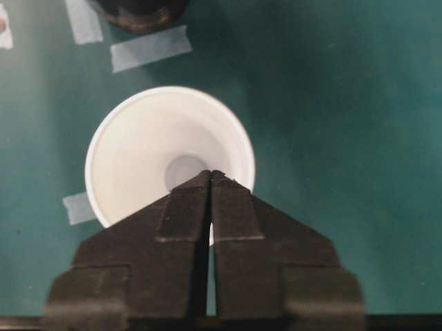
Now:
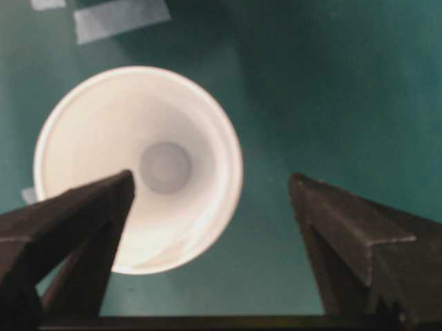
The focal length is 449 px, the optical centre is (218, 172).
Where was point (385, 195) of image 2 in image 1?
[380, 199]
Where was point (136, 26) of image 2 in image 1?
[162, 57]
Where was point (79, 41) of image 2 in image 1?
[114, 71]
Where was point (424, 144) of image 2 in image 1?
[413, 154]
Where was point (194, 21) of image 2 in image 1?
[211, 52]
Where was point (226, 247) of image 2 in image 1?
hidden
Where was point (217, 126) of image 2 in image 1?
[234, 134]
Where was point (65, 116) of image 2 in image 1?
[109, 126]
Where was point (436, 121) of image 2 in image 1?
[423, 134]
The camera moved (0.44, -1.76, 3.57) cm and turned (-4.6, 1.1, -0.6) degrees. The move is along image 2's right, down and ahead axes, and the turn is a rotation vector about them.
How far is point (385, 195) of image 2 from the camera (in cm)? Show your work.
Same point in image 1: (380, 199)
Lens distortion: small
Corrected for the turn = (380, 199) rotated by (4.6, -1.1, 0.6) degrees = (370, 164)
Disparity in y = 164 - 195 = -31 px
Pixels from centre = 164 - 172 = -8 px
Depth = (focal length * move down - pixels from centre * move ahead) / disparity = (449 * (-1.76) - (-8) * 3.57) / (-31) = (-790.24 - (-28.56)) / (-31) = -761.68 / (-31) = 24.6 cm
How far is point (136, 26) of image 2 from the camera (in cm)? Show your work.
Same point in image 1: (162, 57)
Lens distortion: small
Corrected for the turn = (162, 57) rotated by (4.6, -1.1, 0.6) degrees = (153, 17)
Disparity in x = 153 - 136 = 17 px
Pixels from centre = 153 - 218 = -65 px
Depth = (focal length * move right - pixels from centre * move ahead) / disparity = (449 * 0.44 - (-65) * 3.57) / 17 = (197.56 - (-232.05)) / 17 = 429.61 / 17 = 25.3 cm
